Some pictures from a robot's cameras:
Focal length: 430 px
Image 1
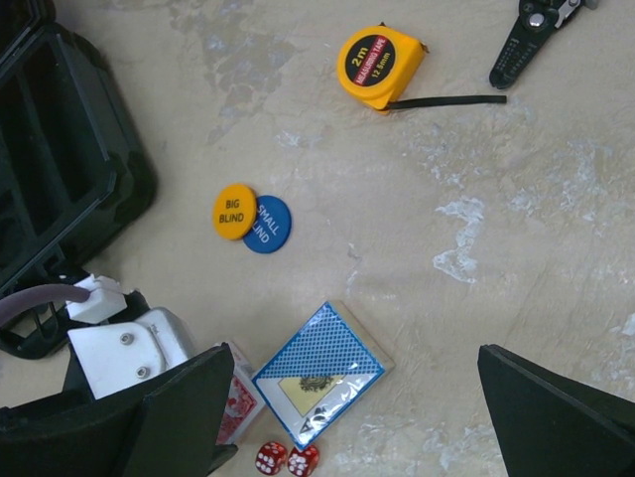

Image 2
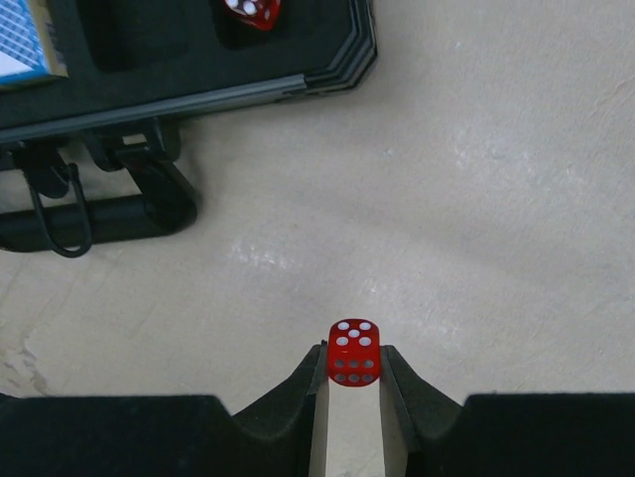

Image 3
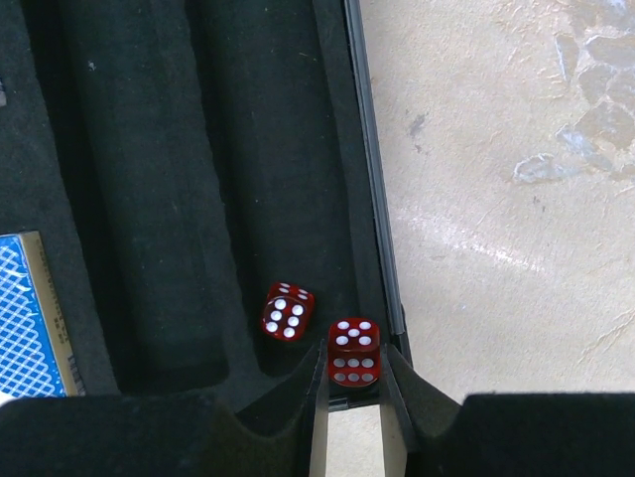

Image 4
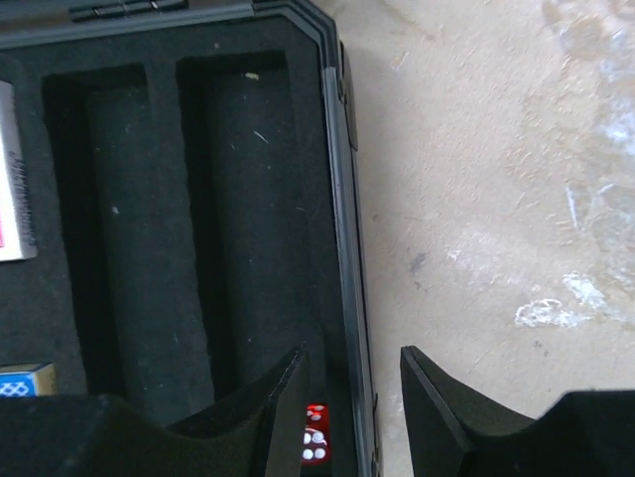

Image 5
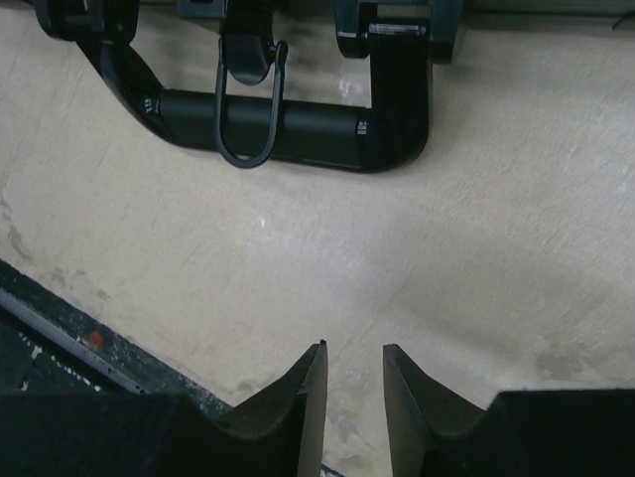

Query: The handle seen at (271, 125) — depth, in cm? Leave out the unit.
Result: 16.1
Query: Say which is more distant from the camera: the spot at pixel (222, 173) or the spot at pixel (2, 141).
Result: spot at pixel (2, 141)
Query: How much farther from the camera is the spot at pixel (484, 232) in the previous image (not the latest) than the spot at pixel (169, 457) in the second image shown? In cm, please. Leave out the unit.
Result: 16.1
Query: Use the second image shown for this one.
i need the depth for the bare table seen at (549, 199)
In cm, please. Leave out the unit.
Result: 20.1
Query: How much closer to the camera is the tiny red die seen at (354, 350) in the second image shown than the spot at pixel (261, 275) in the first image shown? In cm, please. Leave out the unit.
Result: 22.0
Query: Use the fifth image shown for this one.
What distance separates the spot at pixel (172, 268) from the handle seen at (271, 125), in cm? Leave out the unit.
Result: 10.9
